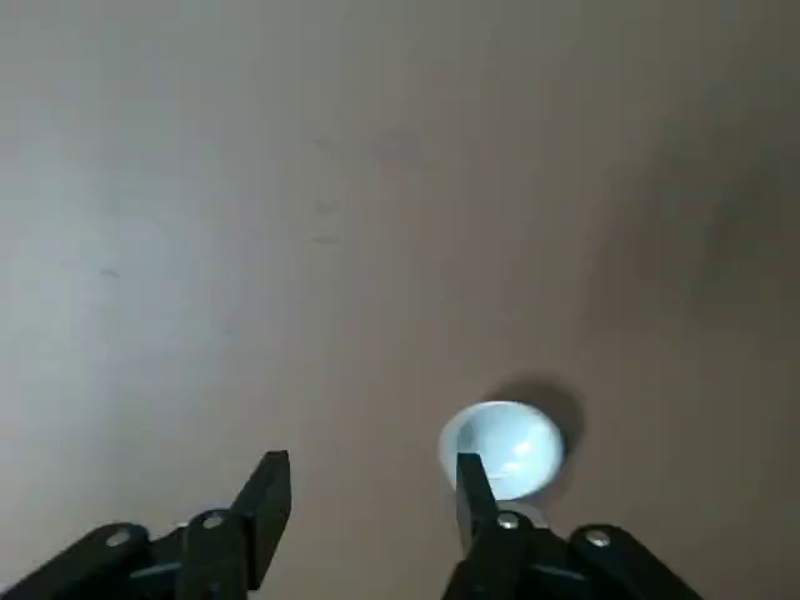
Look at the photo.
gripper tip distance to the cup at [503, 451] (inches) = 6.6
